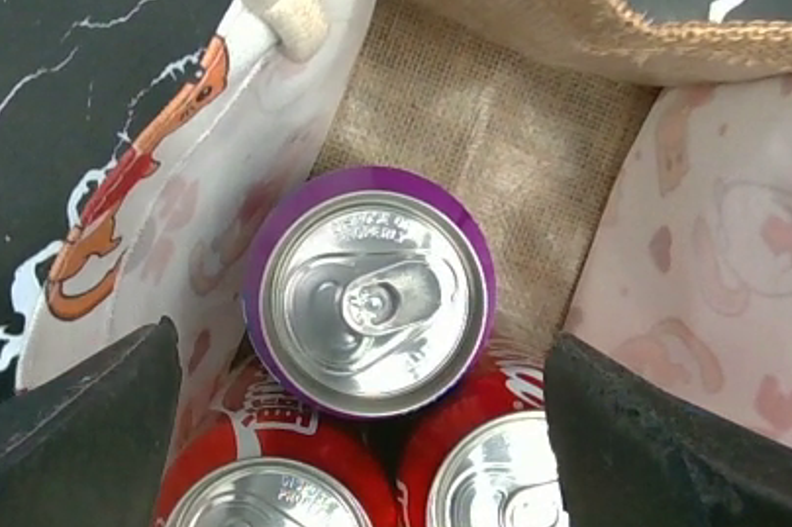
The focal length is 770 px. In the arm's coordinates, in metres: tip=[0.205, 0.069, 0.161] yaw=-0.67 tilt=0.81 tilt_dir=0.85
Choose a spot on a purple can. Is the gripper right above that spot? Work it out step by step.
Purple can: pixel (369, 296)
Where the gripper would land: (352, 325)
Gap right in the picture ≈ 0.004 m
Gap up in the picture ≈ 0.007 m
Picture right, in the arm's axes = (cos(yaw), sin(yaw)) = (cos(-0.67), sin(-0.67)) = (0.784, -0.621)
Picture up, in the arm's axes = (-sin(yaw), cos(yaw)) = (0.621, 0.784)
Move = gap right · picture right + gap up · picture up = 0.004 · (0.784, -0.621) + 0.007 · (0.621, 0.784) = (0.007, 0.003) m
Target = tip + move = (0.205, 0.069) + (0.007, 0.003) = (0.212, 0.072) m
Length of the move = √(0.007² + 0.003²) = 0.008 m
Lined up (within 0.02 m)? 0.008 < 0.02, so yes
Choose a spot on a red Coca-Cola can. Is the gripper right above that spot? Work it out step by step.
Red Coca-Cola can: pixel (479, 477)
Where the gripper would land: (352, 325)
Gap right in the picture ≈ 0.030 m
Gap up in the picture ≈ -0.038 m
Picture right, in the arm's axes = (cos(yaw), sin(yaw)) = (cos(-0.67), sin(-0.67)) = (0.784, -0.621)
Picture up, in the arm's axes = (-sin(yaw), cos(yaw)) = (0.621, 0.784)
Move = gap right · picture right + gap up · picture up = 0.030 · (0.784, -0.621) + (-0.038) · (0.621, 0.784) = (0.000, -0.048) m
Target = tip + move = (0.205, 0.069) + (0.000, -0.048) = (0.205, 0.021) m
Length of the move = √(0.000² + (-0.048)²) = 0.048 m
Lined up (within 0.02 m)? 0.048 ≥ 0.02, so no
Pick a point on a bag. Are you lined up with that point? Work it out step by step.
Bag: pixel (500, 75)
Where the gripper would land: (352, 325)
Gap right in the picture ≈ 0.058 m
Gap up in the picture ≈ 0.075 m
Picture right, in the arm's axes = (cos(yaw), sin(yaw)) = (cos(-0.67), sin(-0.67)) = (0.784, -0.621)
Picture up, in the arm's axes = (-sin(yaw), cos(yaw)) = (0.621, 0.784)
Move = gap right · picture right + gap up · picture up = 0.058 · (0.784, -0.621) + 0.075 · (0.621, 0.784) = (0.092, 0.023) m
Target = tip + move = (0.205, 0.069) + (0.092, 0.023) = (0.297, 0.092) m
Length of the move = √(0.092² + 0.023²) = 0.095 m
Lined up (within 0.02 m)? 0.095 ≥ 0.02, so no
